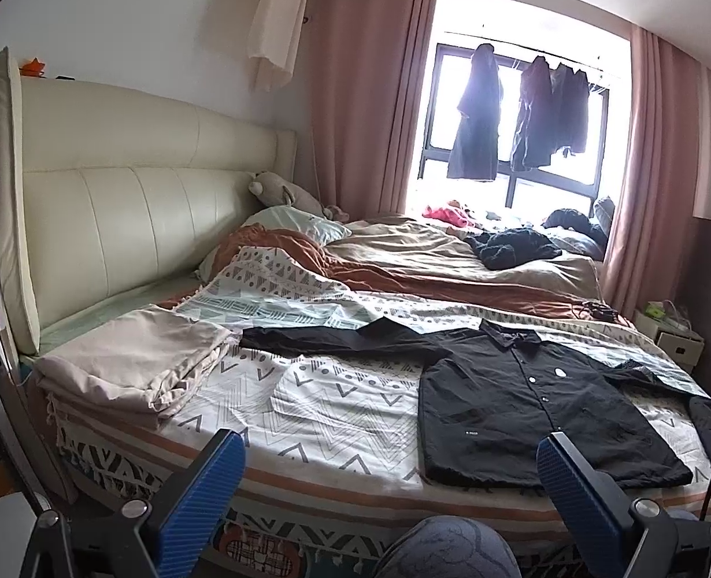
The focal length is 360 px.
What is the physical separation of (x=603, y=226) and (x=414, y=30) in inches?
67.49

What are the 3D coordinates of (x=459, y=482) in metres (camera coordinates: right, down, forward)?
(0.122, 0.230, 0.369)

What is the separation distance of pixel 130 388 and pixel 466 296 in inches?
42.98

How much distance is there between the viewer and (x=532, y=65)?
2006 millimetres

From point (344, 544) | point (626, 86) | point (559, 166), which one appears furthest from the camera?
point (559, 166)

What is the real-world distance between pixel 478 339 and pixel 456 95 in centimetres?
264.9

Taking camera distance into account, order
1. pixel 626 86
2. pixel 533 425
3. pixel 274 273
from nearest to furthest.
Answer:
pixel 533 425 → pixel 274 273 → pixel 626 86

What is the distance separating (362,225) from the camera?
180.2 centimetres

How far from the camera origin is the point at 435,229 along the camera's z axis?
75.43 inches

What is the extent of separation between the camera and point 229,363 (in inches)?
24.78

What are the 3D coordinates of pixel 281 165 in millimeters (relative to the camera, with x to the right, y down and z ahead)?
(-447, -739, 2014)

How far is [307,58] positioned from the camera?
75.44 inches

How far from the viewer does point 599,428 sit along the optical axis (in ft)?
1.612

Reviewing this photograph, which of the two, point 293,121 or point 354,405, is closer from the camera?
point 354,405

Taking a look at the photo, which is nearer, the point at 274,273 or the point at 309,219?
the point at 274,273

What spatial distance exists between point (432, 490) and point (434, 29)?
90.20 inches

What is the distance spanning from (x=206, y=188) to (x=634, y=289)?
227.7cm

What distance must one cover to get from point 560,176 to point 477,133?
97.0cm

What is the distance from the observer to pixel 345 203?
2.095 m

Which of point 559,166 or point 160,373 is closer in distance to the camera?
point 160,373

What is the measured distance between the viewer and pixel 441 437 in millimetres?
450

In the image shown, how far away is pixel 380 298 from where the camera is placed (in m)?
1.128

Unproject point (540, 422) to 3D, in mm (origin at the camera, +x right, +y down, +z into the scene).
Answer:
(301, 214, 498)
